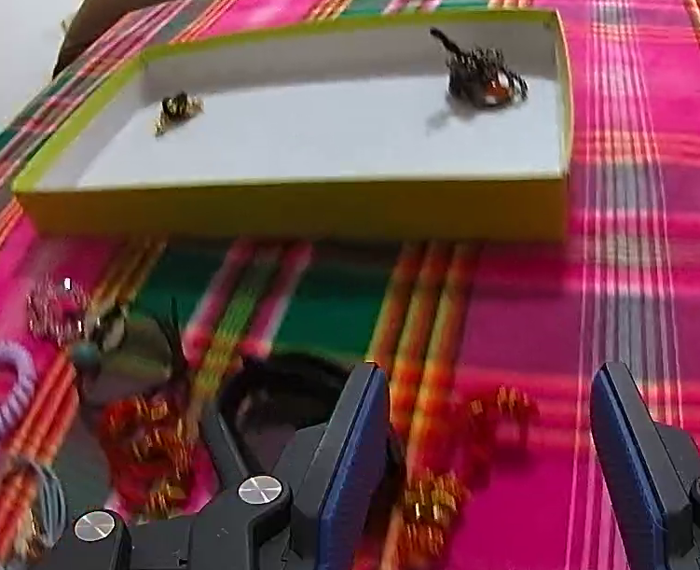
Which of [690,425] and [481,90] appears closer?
[690,425]

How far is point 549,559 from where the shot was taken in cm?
13.4

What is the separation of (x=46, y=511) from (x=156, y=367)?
2.83 inches

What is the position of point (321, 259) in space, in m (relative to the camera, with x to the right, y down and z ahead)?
(-0.012, -0.010, 0.228)

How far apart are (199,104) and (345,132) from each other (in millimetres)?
110

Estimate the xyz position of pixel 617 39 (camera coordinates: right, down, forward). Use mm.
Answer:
(158, -150, 298)

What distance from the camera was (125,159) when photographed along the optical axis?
32.2 centimetres

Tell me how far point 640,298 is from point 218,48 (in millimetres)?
294

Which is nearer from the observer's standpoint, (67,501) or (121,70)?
(67,501)

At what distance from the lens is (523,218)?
0.650ft

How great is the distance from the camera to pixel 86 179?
0.32 metres

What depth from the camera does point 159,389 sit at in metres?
0.20

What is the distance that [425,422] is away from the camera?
17.1 cm

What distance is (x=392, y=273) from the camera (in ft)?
0.70

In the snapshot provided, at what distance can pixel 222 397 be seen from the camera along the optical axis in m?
0.18

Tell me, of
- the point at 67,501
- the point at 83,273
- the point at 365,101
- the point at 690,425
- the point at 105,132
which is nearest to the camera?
the point at 690,425

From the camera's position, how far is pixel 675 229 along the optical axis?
193mm

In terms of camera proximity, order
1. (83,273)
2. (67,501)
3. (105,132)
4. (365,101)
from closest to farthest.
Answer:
(67,501) → (83,273) → (365,101) → (105,132)

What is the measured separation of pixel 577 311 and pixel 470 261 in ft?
0.15

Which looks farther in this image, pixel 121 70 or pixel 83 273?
pixel 121 70

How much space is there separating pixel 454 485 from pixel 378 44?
253mm

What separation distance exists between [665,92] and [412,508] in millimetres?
241

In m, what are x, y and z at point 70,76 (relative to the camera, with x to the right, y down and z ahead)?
(-0.259, -0.173, 0.446)
